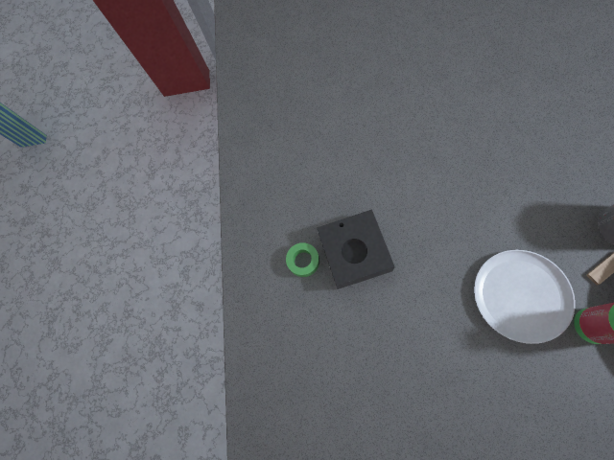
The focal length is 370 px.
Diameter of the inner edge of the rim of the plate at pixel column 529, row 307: 141 millimetres
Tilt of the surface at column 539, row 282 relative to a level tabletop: 0 deg
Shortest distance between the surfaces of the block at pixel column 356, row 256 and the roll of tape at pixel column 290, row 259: 12 millimetres
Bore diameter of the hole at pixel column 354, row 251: 43 millimetres
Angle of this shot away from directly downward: 20 deg
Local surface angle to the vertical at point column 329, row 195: 90 deg
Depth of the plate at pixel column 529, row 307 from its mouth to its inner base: 10 millimetres
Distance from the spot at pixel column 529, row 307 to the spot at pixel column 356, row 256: 278 millimetres
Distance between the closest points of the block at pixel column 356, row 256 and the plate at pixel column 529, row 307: 128 millimetres
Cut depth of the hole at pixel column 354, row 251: 16 millimetres
